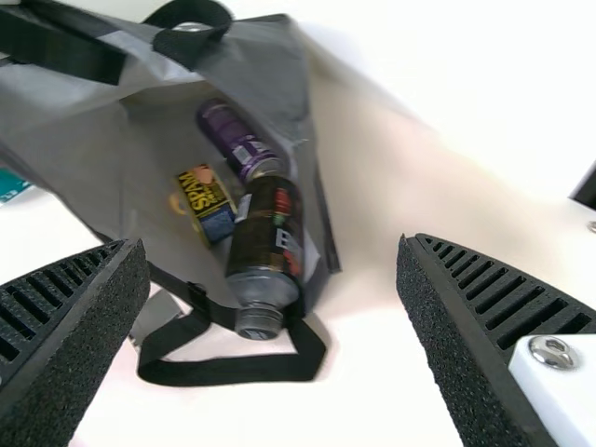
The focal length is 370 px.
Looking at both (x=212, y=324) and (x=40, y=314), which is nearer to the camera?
(x=40, y=314)

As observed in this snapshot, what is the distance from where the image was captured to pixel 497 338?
7.0 centimetres

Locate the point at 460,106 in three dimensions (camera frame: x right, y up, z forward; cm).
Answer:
(18.5, 13.3, 41.5)

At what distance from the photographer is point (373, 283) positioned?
373 millimetres

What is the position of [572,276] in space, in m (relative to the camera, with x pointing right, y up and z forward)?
(0.260, -0.051, 0.344)

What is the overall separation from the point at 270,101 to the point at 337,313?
213 millimetres

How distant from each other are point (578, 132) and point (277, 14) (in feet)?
1.429

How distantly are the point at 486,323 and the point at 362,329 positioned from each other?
289 mm

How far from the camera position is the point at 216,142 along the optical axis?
476 mm

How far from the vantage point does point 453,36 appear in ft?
1.198

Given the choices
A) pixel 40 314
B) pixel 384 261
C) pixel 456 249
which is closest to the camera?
pixel 40 314

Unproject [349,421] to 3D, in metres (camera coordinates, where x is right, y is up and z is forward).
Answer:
(0.044, -0.170, 0.311)

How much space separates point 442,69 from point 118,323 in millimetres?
417

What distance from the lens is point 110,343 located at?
0.297 ft

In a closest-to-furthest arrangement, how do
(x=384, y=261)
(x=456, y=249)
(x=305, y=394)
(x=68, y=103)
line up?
(x=456, y=249) → (x=68, y=103) → (x=305, y=394) → (x=384, y=261)

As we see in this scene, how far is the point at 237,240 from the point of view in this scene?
0.356m

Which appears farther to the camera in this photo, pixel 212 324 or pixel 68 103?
pixel 212 324

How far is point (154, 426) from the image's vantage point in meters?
0.334

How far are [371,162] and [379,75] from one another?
0.120m

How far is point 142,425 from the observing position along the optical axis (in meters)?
0.336

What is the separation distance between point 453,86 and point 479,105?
0.118ft

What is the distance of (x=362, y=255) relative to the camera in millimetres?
392

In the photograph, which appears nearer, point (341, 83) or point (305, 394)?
point (305, 394)
